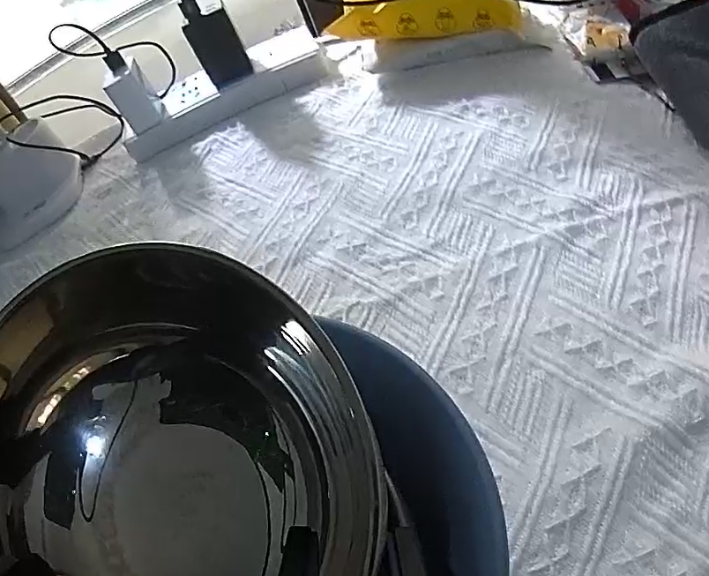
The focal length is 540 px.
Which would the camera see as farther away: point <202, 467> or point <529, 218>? Point <529, 218>
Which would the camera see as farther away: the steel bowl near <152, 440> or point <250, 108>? Point <250, 108>
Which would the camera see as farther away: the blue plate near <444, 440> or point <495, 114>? Point <495, 114>
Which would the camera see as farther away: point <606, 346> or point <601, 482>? Point <606, 346>
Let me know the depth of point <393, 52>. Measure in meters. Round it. 0.41 metres
